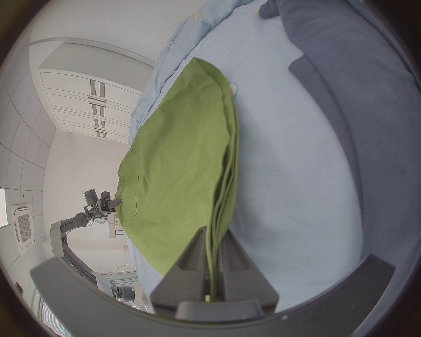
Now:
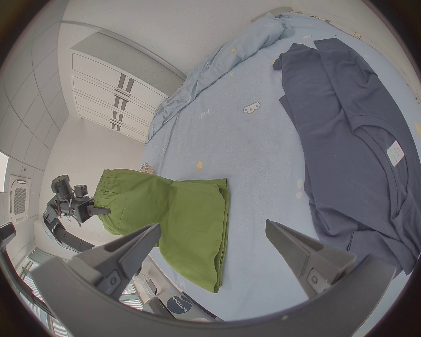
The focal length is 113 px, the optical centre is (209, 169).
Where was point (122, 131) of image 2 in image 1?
[109, 137]
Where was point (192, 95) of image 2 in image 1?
[156, 90]
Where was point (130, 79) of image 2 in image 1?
[101, 83]
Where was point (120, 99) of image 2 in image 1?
[97, 105]
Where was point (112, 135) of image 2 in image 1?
[100, 142]
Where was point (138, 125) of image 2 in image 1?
[122, 129]
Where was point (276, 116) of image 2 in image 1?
[288, 121]
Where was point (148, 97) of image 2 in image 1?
[124, 98]
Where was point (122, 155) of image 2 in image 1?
[114, 162]
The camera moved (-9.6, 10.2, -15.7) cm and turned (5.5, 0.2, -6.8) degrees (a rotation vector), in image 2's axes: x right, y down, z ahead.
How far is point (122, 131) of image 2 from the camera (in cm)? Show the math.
Match in image 1: (109, 137)
Lens distortion: too large to triangulate
Estimated depth: about 196.1 cm
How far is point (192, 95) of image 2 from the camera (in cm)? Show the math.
Match in image 1: (156, 90)
Lens distortion: too large to triangulate
Estimated depth: about 60.8 cm
